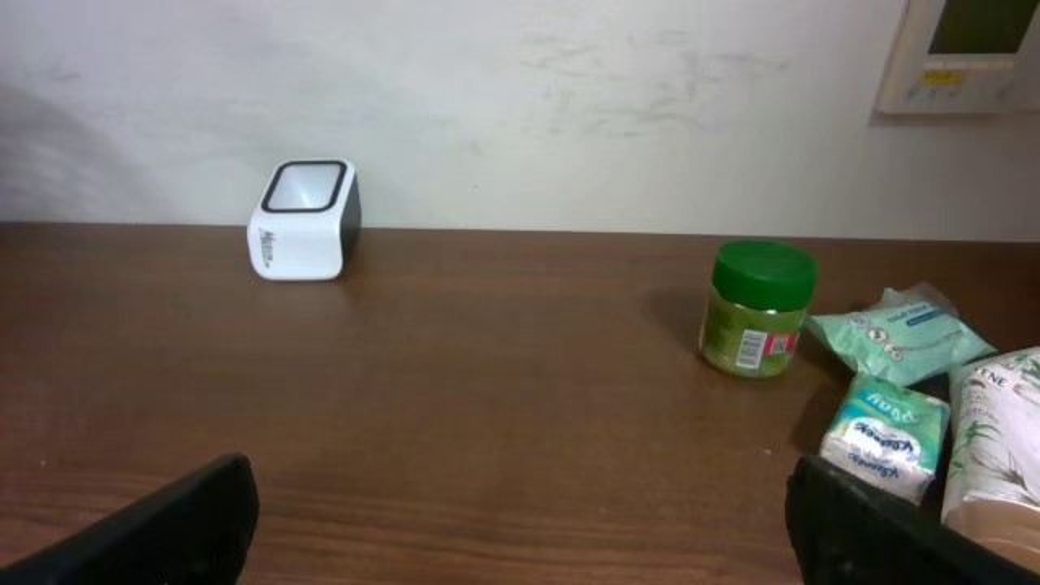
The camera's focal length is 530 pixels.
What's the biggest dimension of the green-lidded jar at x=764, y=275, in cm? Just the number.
9.9
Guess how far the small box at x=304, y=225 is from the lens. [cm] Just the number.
50.0
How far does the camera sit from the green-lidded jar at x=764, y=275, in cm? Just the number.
34.7
